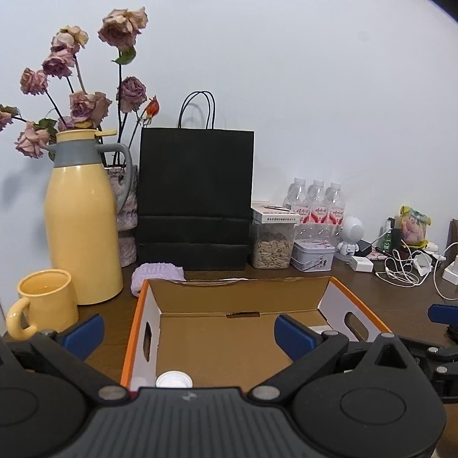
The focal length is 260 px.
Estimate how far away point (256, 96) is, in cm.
58.5
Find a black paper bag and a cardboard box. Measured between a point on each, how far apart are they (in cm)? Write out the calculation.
Black paper bag: at (194, 191), depth ≈ 56.4 cm
Cardboard box: at (211, 331), depth ≈ 39.5 cm
Difference across the image ≈ 25.9 cm
Depth difference = 56.4 - 39.5 = 16.9 cm
Straight-line distance = √(difference across the image² + depth difference²) = √(25.9² + 16.9²) = 30.9 cm
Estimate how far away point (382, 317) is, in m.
0.41
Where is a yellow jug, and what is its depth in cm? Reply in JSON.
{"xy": [80, 209], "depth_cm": 39.9}
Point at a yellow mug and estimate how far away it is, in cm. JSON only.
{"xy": [47, 302], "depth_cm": 34.1}
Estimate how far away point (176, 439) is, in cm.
4.4
